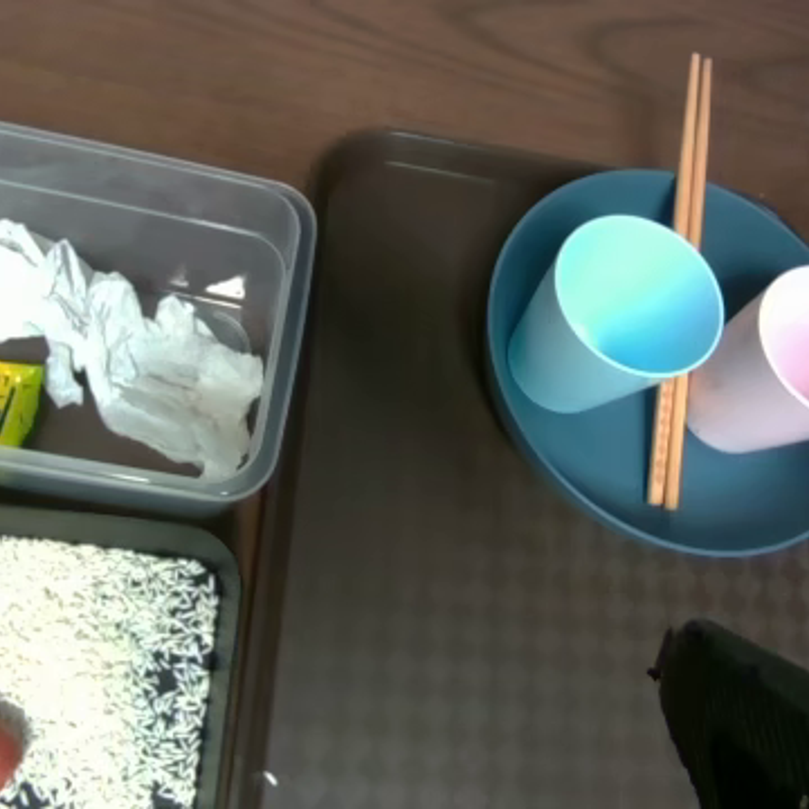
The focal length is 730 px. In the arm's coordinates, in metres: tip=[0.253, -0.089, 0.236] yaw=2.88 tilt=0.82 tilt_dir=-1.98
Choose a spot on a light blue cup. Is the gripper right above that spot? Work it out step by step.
Light blue cup: at (621, 322)
Spot straight below the gripper: (223, 670)
Offset right in the image ≈ 0.185 m
Offset up in the image ≈ 0.164 m
Image right, in the arm's axes = (cos(yaw), sin(yaw)) = (cos(2.88), sin(2.88)) = (-0.966, 0.259)
Image up, in the arm's axes = (-sin(yaw), cos(yaw)) = (-0.259, -0.966)
Move = offset right × image right + offset up × image up = 0.185 × (-0.966, 0.259) + 0.164 × (-0.259, -0.966) = (-0.221, -0.111) m
Goal = tip + move = (0.253, -0.089) + (-0.221, -0.111) = (0.032, -0.200) m
Length of the move = √((-0.221)² + (-0.111)²) = 0.247 m
Lined up (within 0.02 m)? 0.247 ≥ 0.02, so no
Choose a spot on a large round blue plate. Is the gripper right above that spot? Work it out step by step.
Large round blue plate: at (762, 497)
Spot straight below the gripper: (223, 670)
Offset right in the image ≈ 0.260 m
Offset up in the image ≈ 0.083 m
Image right, in the arm's axes = (cos(yaw), sin(yaw)) = (cos(2.88), sin(2.88)) = (-0.966, 0.259)
Image up, in the arm's axes = (-sin(yaw), cos(yaw)) = (-0.259, -0.966)
Move = offset right × image right + offset up × image up = 0.260 × (-0.966, 0.259) + 0.083 × (-0.259, -0.966) = (-0.273, -0.013) m
Goal = tip + move = (0.253, -0.089) + (-0.273, -0.013) = (-0.020, -0.102) m
Length of the move = √((-0.273)² + (-0.013)²) = 0.273 m
Lined up (within 0.02 m)? 0.273 ≥ 0.02, so no
